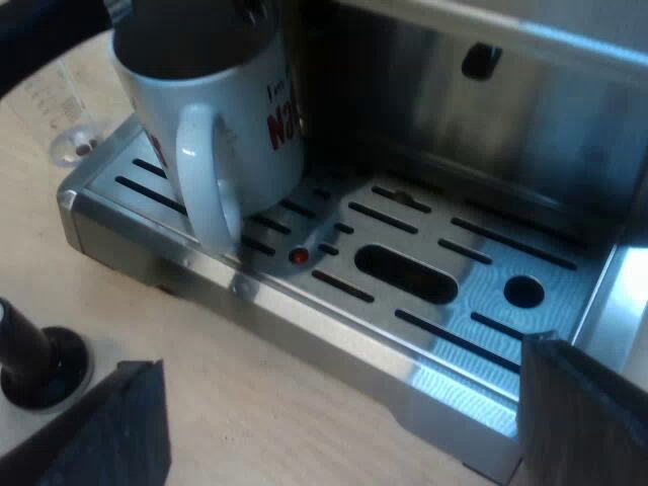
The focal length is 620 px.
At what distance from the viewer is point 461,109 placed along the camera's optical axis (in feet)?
1.06

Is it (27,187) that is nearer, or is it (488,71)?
(488,71)

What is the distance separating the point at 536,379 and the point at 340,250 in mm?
230

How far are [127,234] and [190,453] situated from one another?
0.13 metres

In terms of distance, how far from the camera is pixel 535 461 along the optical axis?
0.10 m

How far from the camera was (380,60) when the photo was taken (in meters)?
0.33

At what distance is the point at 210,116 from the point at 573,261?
19.3 centimetres

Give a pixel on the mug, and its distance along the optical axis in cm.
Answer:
[233, 111], 28.6 cm

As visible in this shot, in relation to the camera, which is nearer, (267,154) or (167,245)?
(267,154)

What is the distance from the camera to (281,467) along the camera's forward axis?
0.32 metres

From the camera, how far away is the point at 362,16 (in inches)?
12.19

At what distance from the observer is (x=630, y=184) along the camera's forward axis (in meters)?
0.30

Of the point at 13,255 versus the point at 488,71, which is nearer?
the point at 488,71

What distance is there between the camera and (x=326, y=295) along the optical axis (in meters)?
0.32

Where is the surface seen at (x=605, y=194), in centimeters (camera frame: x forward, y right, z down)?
(31.2, 13.7, -3.0)

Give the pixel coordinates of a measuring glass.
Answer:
(61, 111)

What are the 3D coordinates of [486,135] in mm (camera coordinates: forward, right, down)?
(325, 80, -62)

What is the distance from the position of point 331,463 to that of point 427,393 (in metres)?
0.07

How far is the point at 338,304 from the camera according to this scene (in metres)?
0.31
